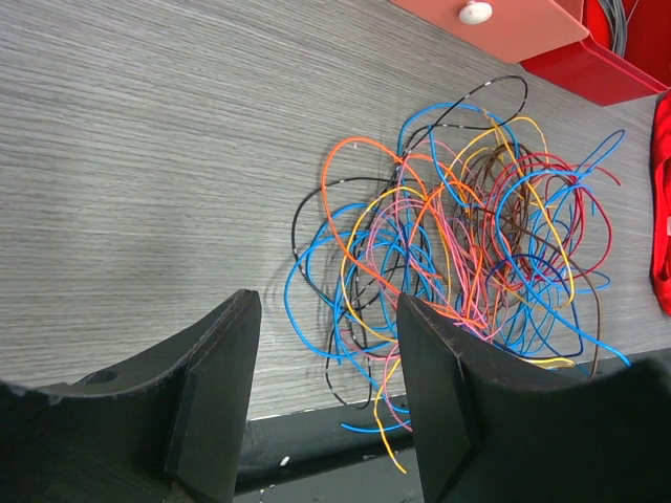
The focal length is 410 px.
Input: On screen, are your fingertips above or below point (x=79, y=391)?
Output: In the image, the fingertips are above point (x=79, y=391).
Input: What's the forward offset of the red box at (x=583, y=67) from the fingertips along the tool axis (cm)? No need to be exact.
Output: Looks like 27 centimeters.
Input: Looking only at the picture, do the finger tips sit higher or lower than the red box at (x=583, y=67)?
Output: In the picture, the finger tips appear lower than the red box at (x=583, y=67).
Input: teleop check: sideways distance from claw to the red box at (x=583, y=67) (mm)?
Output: I'd say 224 millimeters to the right.
